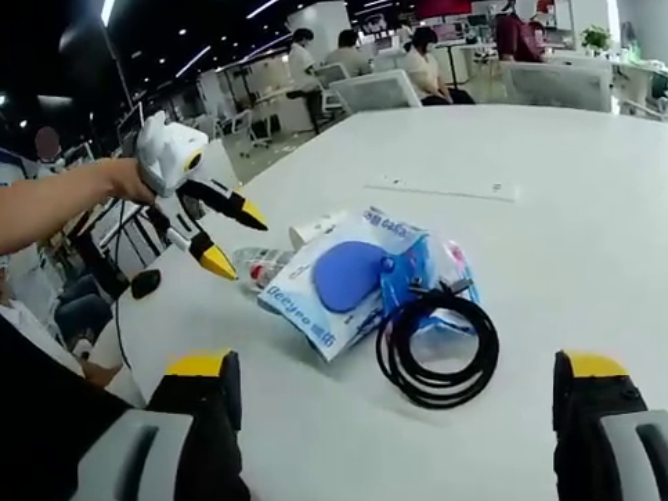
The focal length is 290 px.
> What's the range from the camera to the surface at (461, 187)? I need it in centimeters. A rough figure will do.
Around 49 centimeters
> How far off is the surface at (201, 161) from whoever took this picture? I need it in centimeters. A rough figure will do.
Around 30 centimeters
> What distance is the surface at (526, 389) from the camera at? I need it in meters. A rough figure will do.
Around 0.21 meters
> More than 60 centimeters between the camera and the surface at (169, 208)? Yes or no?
No
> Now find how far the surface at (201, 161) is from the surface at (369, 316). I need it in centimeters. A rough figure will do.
Around 26 centimeters
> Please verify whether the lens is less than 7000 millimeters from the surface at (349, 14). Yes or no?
Yes
